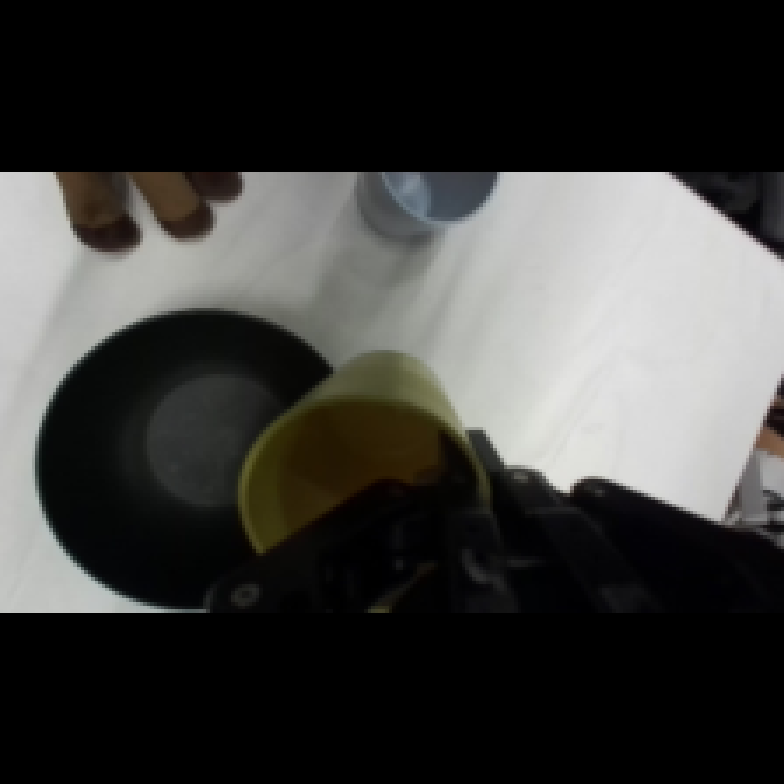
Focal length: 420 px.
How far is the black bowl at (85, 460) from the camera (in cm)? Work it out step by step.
Physical size ≈ 16.4 cm
Edge pixels: (105, 583), (220, 312)
Size in pixels = √((220 - 105)² + (583 - 312)²) = 294 px
Depth = focal length · physical size / size in pixels = 420 · 16.4 / 294 = 23.4 cm
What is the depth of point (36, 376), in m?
0.263
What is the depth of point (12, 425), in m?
0.262
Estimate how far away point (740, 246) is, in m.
0.429
